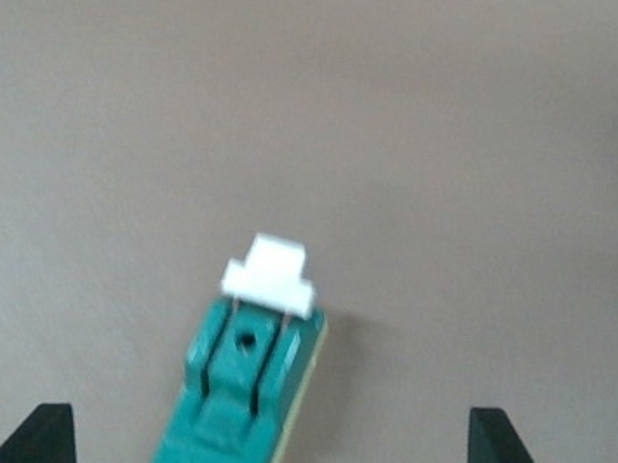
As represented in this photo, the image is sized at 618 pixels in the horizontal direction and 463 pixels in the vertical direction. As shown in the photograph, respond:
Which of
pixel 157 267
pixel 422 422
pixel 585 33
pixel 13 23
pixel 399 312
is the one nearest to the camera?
pixel 422 422

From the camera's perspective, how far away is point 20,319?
0.339m

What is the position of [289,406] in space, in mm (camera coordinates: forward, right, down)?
(287, -8, 73)

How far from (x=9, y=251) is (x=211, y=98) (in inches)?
5.40

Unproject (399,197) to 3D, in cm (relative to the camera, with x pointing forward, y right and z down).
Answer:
(35.0, 4.7, -1.8)

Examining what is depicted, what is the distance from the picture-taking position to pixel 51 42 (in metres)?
0.416

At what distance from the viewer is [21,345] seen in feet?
1.093

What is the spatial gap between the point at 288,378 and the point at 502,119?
7.43 inches

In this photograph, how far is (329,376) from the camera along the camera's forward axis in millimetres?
314

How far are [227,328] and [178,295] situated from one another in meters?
0.063

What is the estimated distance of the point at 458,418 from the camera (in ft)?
0.988

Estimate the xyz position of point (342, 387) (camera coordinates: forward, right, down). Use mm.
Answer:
(311, 15, 70)

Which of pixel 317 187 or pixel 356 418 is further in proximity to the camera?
pixel 317 187

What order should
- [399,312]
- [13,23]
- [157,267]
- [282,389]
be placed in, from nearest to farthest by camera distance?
[282,389] < [399,312] < [157,267] < [13,23]

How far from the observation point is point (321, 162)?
0.363m

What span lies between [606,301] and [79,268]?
0.260 meters

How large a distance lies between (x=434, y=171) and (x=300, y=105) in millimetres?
85

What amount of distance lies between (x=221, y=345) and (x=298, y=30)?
0.695 ft

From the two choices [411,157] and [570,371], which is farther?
[411,157]

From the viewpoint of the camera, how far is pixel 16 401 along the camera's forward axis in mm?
322

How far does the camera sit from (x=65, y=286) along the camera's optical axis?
34.5cm

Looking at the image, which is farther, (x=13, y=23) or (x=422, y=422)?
(x=13, y=23)

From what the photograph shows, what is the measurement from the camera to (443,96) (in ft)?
1.226
